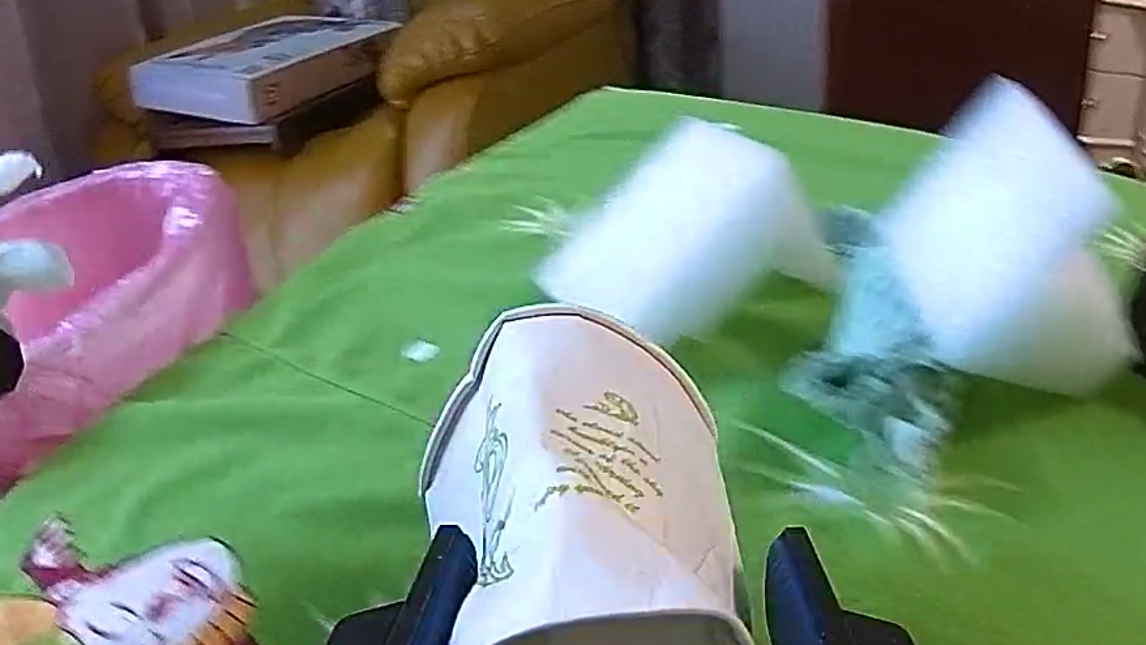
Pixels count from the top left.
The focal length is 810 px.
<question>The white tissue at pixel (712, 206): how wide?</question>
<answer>~61 millimetres</answer>
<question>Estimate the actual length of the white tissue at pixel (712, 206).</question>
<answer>~91 millimetres</answer>
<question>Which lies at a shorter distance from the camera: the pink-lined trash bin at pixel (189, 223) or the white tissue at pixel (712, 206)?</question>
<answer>the white tissue</answer>
